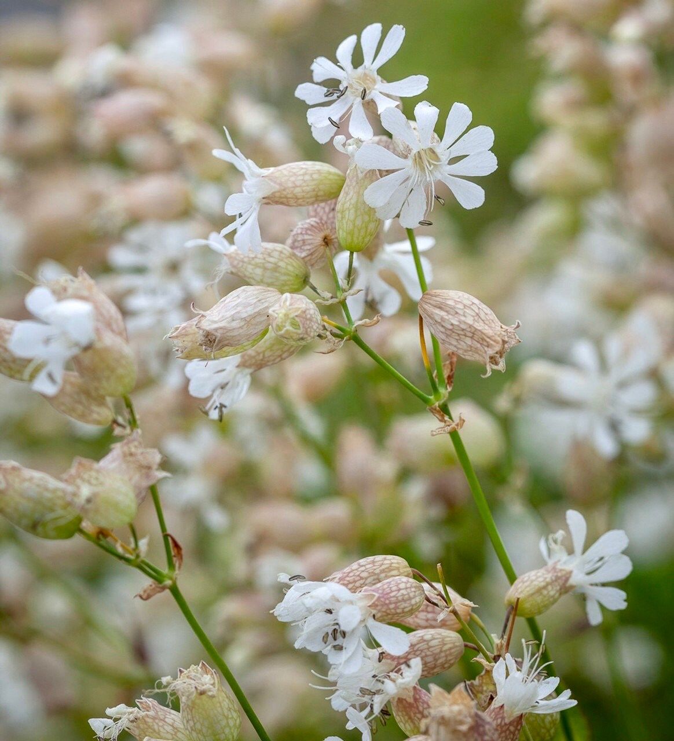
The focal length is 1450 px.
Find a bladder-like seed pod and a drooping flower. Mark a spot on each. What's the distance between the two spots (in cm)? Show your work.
Bladder-like seed pod: at (468, 327), depth ≈ 20.2 cm
Drooping flower: at (426, 163), depth ≈ 20.1 cm
Difference in the image plane ≈ 2.4 cm
Depth difference = 20.2 - 20.1 = 0.1 cm
Distance = √(difference in the image plane² + depth difference²) = √(2.4² + 0.1²) = 2.4 cm
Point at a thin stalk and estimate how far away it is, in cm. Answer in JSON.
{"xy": [155, 497], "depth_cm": 20.4}
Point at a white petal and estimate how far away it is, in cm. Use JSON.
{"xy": [473, 164], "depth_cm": 19.9}
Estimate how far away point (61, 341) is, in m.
0.19
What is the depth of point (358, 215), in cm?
19.9
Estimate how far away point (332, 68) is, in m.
0.20
